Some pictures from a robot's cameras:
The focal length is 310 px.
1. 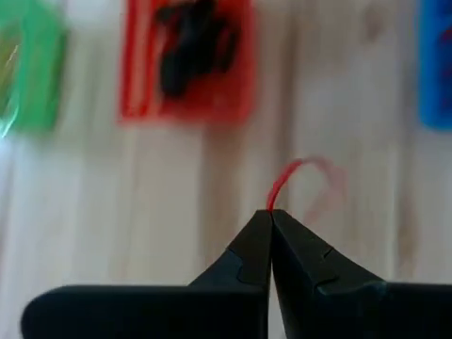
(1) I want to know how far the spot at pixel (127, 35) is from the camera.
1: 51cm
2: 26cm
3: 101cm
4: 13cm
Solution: 2: 26cm
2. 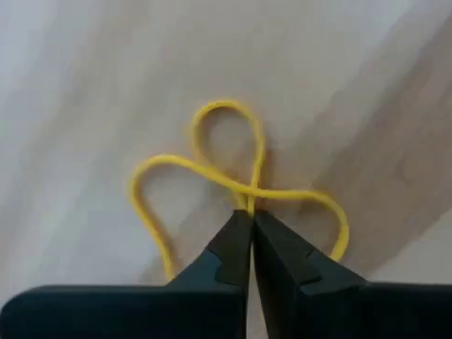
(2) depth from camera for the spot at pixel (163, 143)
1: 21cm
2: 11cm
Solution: 2: 11cm
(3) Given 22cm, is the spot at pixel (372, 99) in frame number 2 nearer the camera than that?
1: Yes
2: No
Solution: 1: Yes
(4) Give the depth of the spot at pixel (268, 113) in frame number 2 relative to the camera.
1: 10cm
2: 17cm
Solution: 1: 10cm
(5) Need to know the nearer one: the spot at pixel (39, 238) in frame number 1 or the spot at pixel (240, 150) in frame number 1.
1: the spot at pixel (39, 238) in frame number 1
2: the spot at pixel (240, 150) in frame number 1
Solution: 2: the spot at pixel (240, 150) in frame number 1
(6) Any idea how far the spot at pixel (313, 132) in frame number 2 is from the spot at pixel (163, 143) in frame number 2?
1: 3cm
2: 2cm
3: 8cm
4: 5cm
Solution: 4: 5cm
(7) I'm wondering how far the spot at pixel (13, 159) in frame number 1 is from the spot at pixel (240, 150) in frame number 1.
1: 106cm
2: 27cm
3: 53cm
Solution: 2: 27cm
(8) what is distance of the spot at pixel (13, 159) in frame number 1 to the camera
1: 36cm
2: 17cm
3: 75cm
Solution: 1: 36cm
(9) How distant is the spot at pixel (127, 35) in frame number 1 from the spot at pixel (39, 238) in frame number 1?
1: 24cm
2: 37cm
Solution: 1: 24cm
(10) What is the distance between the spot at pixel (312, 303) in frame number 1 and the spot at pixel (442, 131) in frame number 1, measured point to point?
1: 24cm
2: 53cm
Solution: 1: 24cm
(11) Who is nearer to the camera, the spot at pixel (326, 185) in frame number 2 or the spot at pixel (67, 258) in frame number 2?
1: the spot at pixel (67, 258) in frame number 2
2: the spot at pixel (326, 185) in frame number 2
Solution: 2: the spot at pixel (326, 185) in frame number 2
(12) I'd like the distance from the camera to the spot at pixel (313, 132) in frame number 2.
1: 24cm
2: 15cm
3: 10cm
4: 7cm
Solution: 3: 10cm
